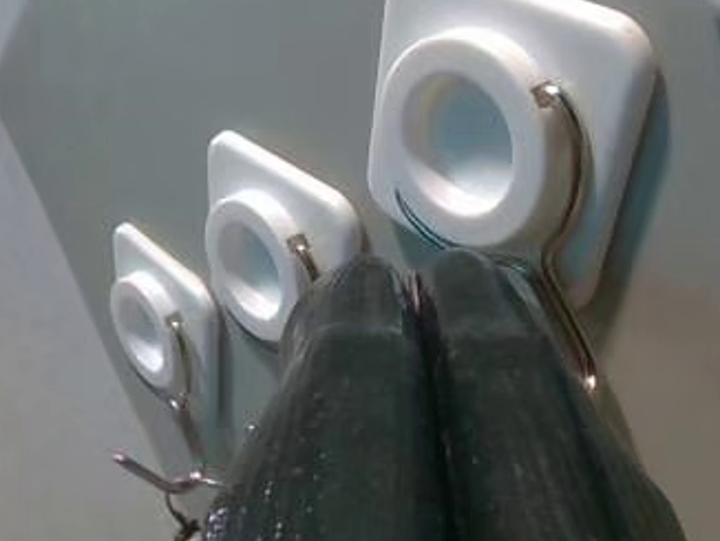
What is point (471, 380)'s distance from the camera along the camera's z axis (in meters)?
0.072

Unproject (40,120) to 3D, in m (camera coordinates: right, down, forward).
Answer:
(-0.087, -0.041, 0.243)

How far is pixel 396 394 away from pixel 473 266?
0.030 metres

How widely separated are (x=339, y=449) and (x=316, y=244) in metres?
0.089

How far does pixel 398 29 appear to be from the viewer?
0.121 m

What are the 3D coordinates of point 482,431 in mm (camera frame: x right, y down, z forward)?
(9, 12, 67)

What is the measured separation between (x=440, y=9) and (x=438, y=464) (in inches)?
2.63

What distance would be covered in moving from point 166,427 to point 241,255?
0.300 ft

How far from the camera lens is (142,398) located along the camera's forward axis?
25.1 cm

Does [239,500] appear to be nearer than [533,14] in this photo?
Yes

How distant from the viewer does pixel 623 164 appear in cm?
10.4

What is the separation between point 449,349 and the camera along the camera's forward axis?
0.077 metres

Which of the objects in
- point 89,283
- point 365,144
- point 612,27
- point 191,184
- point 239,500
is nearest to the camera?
point 239,500

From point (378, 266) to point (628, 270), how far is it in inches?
1.39

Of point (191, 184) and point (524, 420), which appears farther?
point (191, 184)

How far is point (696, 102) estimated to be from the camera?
97mm

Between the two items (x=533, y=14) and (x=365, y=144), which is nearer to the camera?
(x=533, y=14)

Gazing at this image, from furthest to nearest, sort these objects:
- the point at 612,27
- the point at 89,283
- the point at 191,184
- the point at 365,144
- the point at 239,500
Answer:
the point at 89,283
the point at 191,184
the point at 365,144
the point at 612,27
the point at 239,500

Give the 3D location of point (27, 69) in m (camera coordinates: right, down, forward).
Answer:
(-0.090, -0.055, 0.240)

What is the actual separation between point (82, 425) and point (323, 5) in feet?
0.713

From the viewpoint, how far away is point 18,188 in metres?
0.275

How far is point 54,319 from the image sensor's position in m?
0.293

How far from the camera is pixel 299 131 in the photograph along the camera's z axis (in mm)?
150
